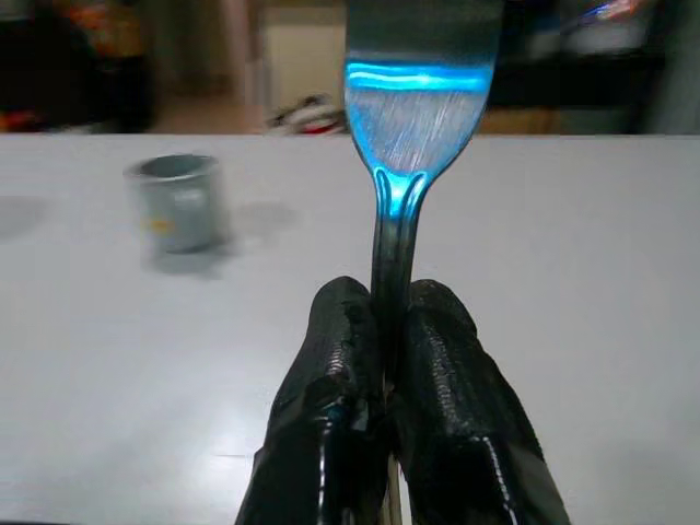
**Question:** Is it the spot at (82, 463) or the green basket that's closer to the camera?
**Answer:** not in this picture

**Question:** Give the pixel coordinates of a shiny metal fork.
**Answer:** (421, 104)

